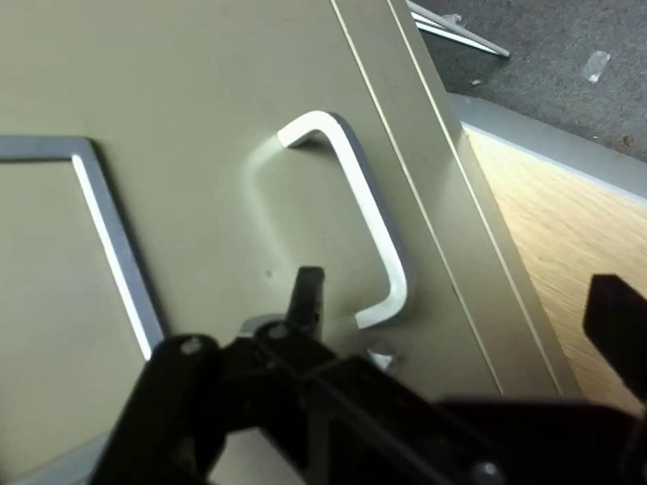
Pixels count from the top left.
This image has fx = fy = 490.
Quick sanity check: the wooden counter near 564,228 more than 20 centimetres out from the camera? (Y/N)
Y.
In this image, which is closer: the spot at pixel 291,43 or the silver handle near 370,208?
The silver handle near 370,208.
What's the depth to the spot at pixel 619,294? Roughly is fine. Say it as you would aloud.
Fourteen centimetres.
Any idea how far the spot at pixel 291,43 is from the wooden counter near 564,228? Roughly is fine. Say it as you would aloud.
Twenty-four centimetres.
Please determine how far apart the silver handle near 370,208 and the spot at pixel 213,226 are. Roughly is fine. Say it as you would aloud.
Six centimetres.
